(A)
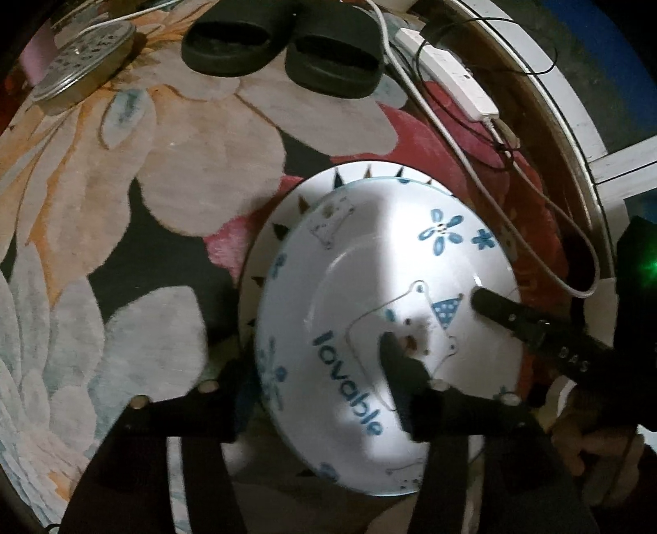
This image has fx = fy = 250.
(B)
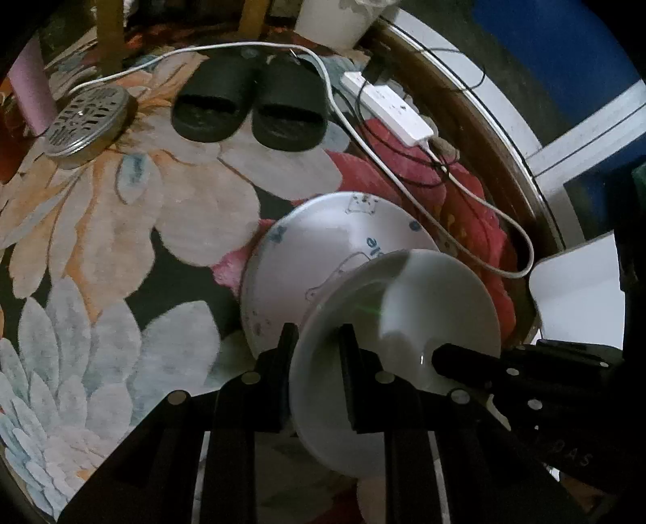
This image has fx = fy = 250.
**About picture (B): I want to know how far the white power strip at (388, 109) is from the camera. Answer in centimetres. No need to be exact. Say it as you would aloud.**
Thirty-four centimetres.

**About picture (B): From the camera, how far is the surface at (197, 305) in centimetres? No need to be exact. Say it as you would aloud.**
Twenty centimetres.

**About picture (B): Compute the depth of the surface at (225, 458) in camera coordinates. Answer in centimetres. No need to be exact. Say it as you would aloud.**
Four centimetres.

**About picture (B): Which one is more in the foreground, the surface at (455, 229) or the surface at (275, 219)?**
The surface at (275, 219).

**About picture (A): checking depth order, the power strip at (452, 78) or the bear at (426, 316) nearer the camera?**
The bear.

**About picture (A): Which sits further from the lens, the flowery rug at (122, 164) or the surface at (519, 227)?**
The surface at (519, 227).

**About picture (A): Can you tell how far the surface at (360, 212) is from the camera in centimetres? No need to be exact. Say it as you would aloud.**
Fourteen centimetres.

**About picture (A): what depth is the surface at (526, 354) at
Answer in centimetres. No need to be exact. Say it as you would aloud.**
Twenty-three centimetres.

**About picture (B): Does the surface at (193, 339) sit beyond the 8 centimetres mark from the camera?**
Yes.

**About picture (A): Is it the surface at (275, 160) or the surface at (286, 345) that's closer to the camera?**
The surface at (286, 345).

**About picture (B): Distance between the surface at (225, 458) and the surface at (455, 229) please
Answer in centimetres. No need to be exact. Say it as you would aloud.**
Forty centimetres.

